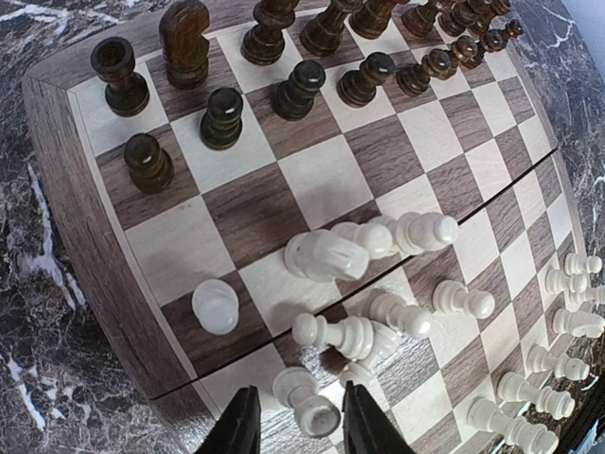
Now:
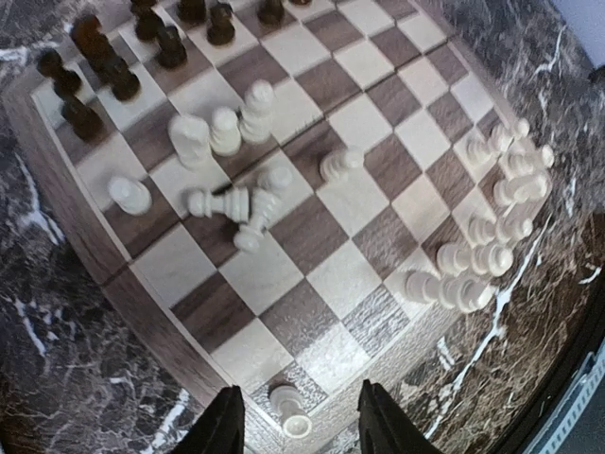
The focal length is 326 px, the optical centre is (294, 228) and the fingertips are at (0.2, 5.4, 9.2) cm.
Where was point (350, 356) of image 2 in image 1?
out of view
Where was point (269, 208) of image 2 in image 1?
[388, 347]
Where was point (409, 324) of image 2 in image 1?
[460, 444]
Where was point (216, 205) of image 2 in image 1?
[332, 338]
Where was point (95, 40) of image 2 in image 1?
[193, 43]
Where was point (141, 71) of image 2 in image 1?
[243, 107]
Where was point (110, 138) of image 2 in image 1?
[185, 201]
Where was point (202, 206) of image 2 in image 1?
[315, 336]
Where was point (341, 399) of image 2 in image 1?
out of view
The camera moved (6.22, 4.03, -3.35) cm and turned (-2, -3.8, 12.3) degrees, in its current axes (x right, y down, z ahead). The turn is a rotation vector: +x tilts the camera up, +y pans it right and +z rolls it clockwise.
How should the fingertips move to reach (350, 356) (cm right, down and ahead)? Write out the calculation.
In image 1: out of view, so can't triangulate
Depth by eye ≈ 16.1 cm
Right of the camera ≈ 3.0 cm
Down from the camera ≈ 6.7 cm
From the fingertips = (right, down, depth) - fingertips = (3.0, 6.7, 16.1) - (0.2, 5.4, 9.2) = (2.8, 1.3, 6.9) cm
Would the fingertips close on that exact spot? no
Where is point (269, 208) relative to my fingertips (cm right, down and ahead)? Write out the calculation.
In image 1: (388, 347)
Lens distortion: small
Corrected for the turn = (388, 347) rotated by (2, 3.8, -12.3) degrees = (433, 312)
Disparity in x = 433 - 269 = 164 px
Pixels from centre = 433 - 294 = 139 px
Depth = (focal length × move right - pixels from centre × move ahead) / disparity = (326 × 6.22 - 139 × (-3.35)) / 164 = (2027.72 - (-465.65)) / 164 = 2493.37 / 164 = 15.2 cm
Right of the camera = (x - centre x) × depth / focal length = (269 - 294) × 15.2 / 326 = -1.2 cm
Down from the camera = (y - centre y) × depth / focal length = (208 - 228) × 15.2 / 326 = -0.9 cm
From the fingertips = (right, down, depth) - fingertips = (-1.2, -0.9, 15.2) - (0.2, 5.4, 9.2) = (-1.4, -6.3, 6.0) cm
Would the fingertips close on that exact spot? no
